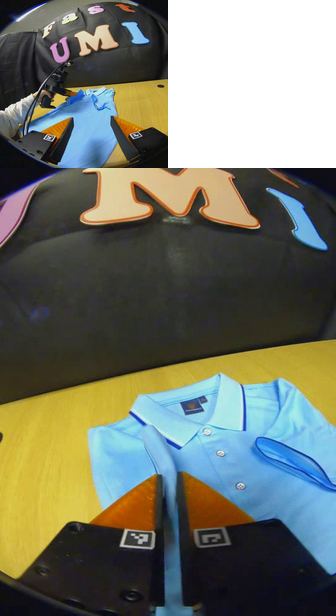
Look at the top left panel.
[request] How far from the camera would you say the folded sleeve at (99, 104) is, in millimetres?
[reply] 334 millimetres
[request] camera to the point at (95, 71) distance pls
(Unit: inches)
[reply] 26.3 inches
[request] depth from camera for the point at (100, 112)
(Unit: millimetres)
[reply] 289 millimetres
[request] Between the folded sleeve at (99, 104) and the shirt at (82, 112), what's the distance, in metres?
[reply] 0.091 metres
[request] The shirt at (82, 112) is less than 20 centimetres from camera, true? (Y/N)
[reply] N
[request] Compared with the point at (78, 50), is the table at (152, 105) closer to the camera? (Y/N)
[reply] Y
